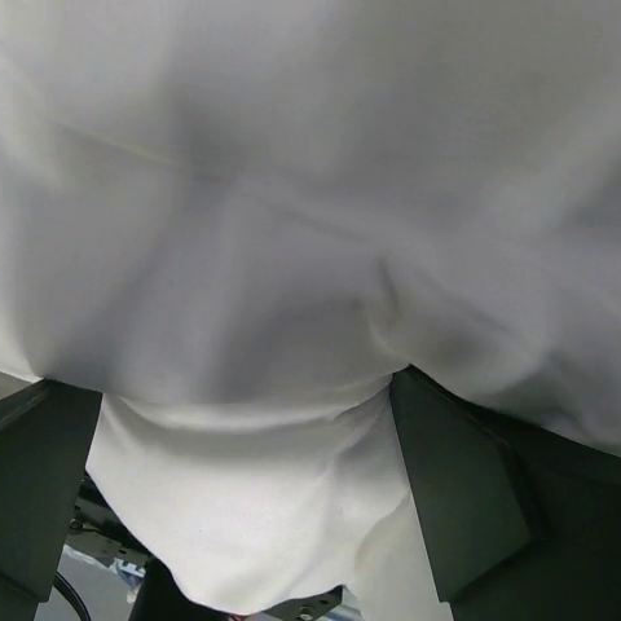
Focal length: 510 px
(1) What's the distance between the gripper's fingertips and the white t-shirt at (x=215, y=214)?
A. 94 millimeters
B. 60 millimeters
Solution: B. 60 millimeters
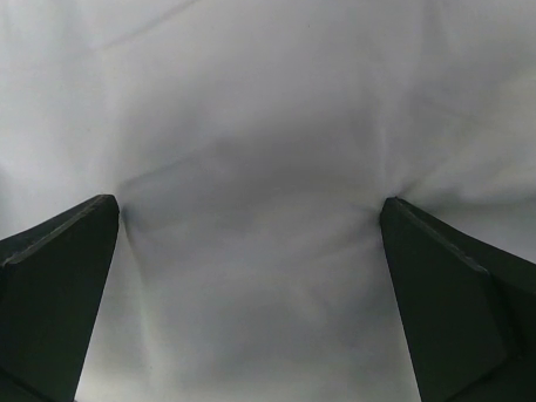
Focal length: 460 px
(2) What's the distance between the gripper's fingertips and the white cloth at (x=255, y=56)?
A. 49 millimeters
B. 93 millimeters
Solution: A. 49 millimeters
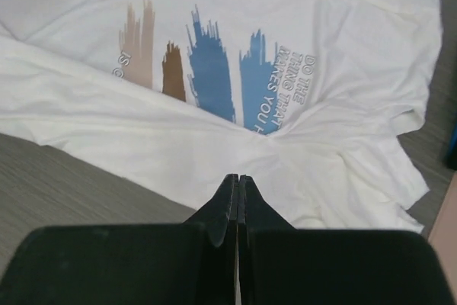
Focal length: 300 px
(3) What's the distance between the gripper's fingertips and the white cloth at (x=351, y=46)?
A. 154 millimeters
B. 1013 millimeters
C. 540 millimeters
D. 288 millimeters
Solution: D. 288 millimeters
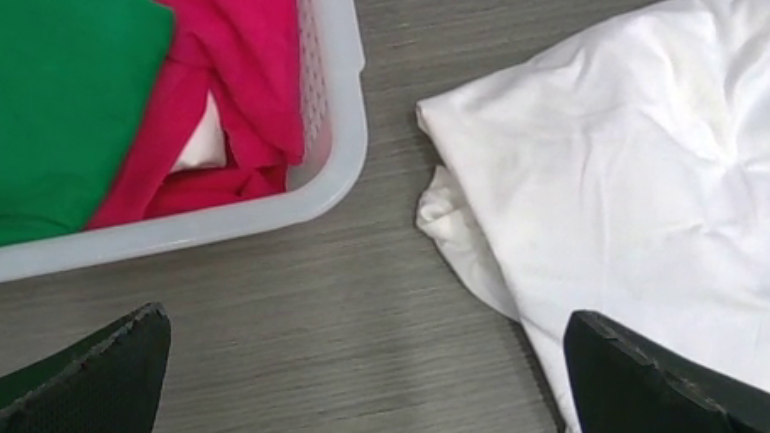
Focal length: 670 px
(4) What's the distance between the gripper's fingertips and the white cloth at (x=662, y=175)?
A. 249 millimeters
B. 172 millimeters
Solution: A. 249 millimeters
